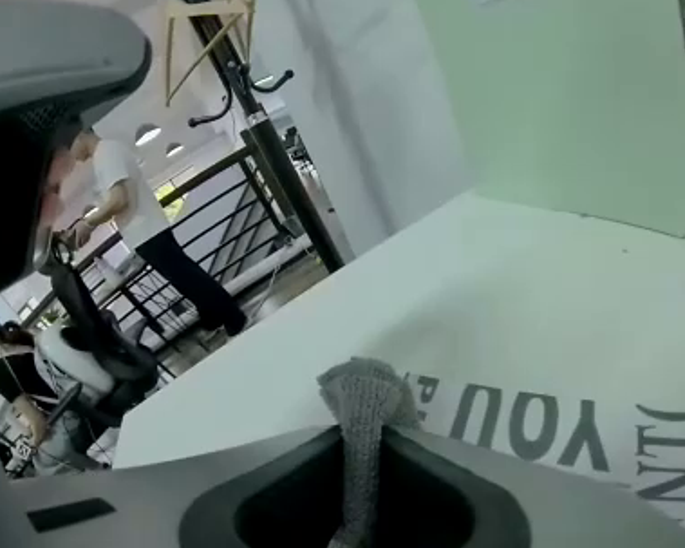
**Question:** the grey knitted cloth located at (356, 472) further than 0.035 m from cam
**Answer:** yes

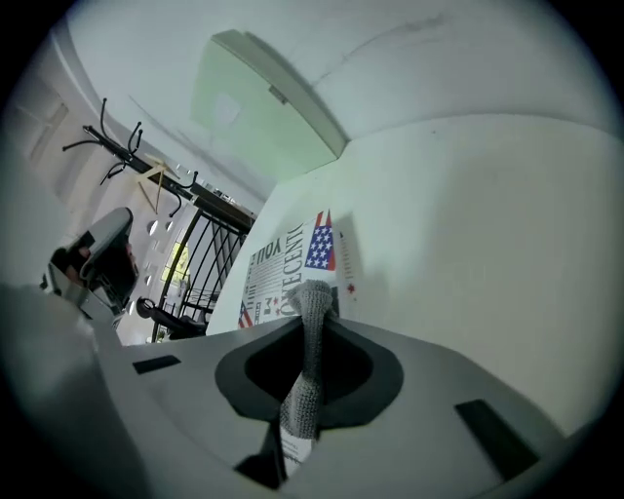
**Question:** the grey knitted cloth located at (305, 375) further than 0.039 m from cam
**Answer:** yes

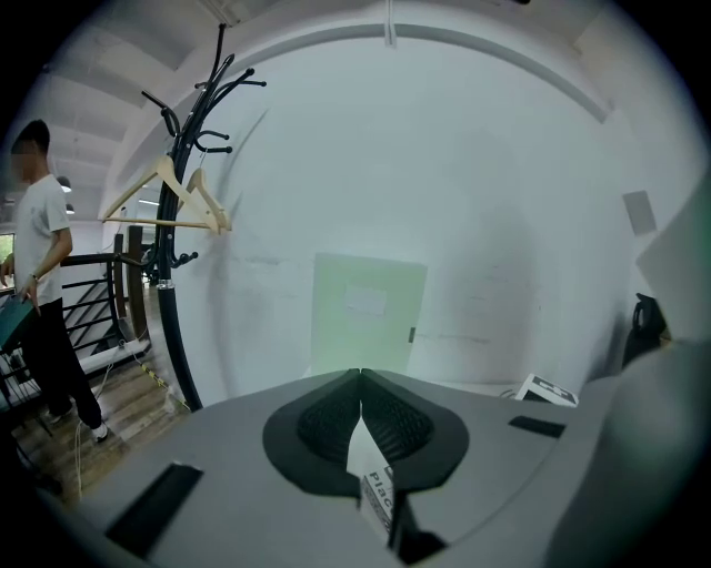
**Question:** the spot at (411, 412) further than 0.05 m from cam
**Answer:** yes

